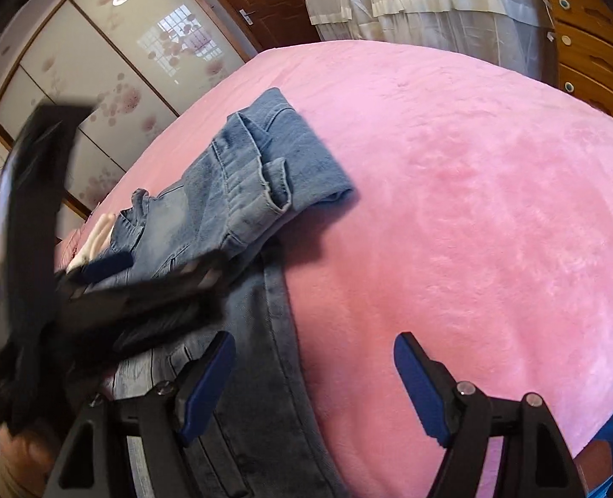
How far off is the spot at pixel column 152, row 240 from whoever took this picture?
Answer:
It's roughly 0.374 m from the lens.
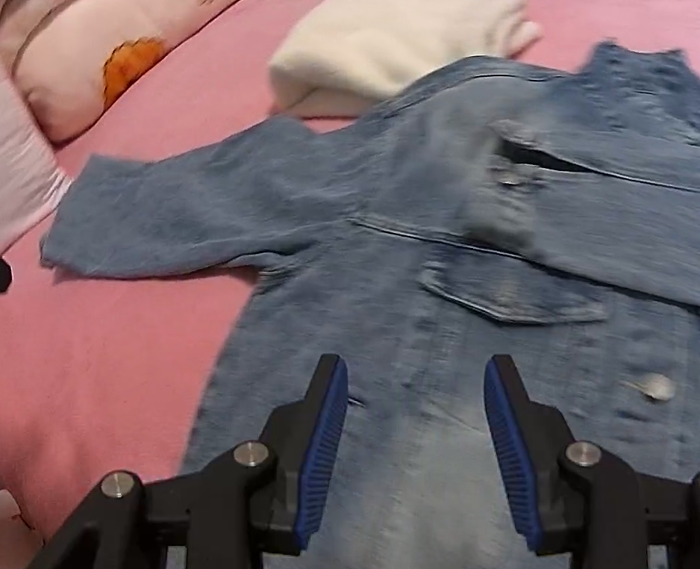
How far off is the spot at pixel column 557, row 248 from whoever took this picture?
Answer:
It's roughly 0.302 m from the lens.
